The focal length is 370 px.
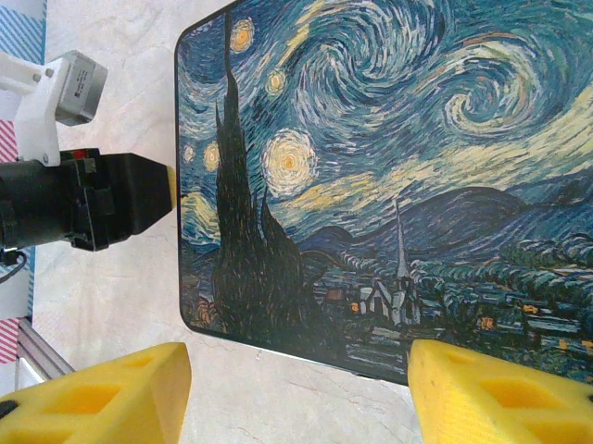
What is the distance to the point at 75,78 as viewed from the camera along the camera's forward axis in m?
0.238

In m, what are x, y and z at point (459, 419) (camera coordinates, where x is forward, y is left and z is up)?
(0.066, -0.030, -0.036)

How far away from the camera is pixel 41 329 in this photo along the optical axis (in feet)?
1.954

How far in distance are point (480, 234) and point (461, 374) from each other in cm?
6.1

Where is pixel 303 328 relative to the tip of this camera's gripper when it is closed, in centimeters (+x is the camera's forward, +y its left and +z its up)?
(6.9, -0.3, -1.2)

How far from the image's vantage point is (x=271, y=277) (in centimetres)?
17.3

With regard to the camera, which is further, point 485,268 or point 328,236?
point 328,236

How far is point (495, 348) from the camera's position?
4.54 inches

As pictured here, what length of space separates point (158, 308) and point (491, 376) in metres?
0.367

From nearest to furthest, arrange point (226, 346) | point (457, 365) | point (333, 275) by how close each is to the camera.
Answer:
point (457, 365) → point (333, 275) → point (226, 346)

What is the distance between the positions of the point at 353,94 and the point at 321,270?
0.240ft

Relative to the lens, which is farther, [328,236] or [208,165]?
[208,165]

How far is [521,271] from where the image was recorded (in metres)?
0.111

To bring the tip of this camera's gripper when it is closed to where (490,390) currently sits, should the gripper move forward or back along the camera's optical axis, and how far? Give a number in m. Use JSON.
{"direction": "back", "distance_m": 0.023}

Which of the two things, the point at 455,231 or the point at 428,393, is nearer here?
the point at 428,393

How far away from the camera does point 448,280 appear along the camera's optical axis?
124mm

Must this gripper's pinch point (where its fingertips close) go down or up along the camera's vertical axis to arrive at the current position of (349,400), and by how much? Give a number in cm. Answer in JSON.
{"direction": "down", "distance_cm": 8.5}

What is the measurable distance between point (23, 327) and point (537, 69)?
2.664 ft

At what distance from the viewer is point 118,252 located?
435mm

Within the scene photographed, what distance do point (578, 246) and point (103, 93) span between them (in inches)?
19.75

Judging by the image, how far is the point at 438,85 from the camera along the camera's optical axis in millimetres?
125

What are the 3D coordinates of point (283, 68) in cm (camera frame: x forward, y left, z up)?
(16.7, 0.4, 7.1)

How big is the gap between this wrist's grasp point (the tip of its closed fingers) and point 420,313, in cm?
5.8

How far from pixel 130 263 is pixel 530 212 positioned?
0.406 m

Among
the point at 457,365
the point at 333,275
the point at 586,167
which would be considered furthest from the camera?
the point at 333,275

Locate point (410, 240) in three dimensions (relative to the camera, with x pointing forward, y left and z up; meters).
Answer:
(0.132, -0.043, -0.006)

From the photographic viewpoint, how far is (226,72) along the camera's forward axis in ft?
0.623
